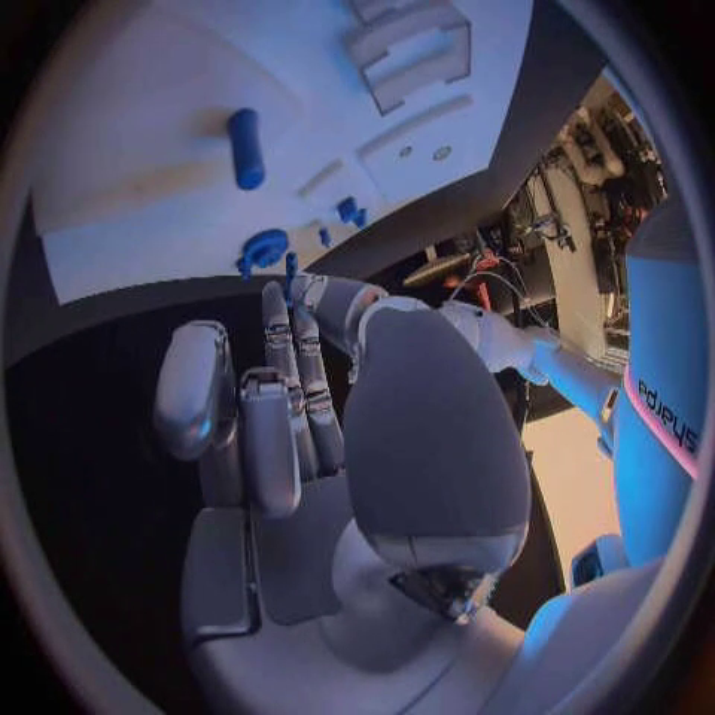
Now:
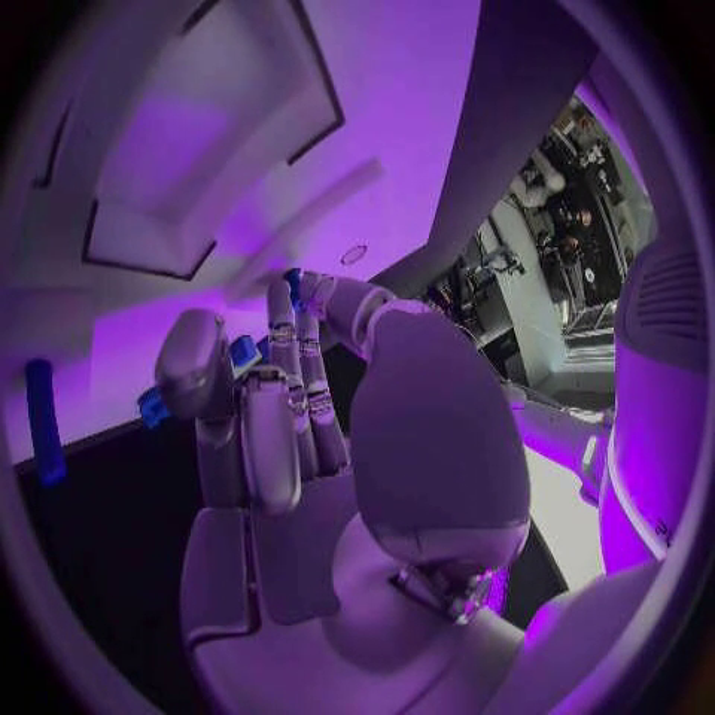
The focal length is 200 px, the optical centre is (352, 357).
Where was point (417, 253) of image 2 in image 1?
[479, 178]
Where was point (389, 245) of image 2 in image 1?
[462, 158]
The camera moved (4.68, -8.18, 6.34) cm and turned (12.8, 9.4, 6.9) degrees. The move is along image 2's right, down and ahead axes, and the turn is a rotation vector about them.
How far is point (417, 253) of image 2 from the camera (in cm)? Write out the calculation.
Match in image 1: (479, 178)
Lens distortion: too large to triangulate
Depth ≈ 25.3 cm
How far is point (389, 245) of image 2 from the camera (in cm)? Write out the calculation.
Match in image 1: (462, 158)
Lens distortion: too large to triangulate
Depth ≈ 17.6 cm
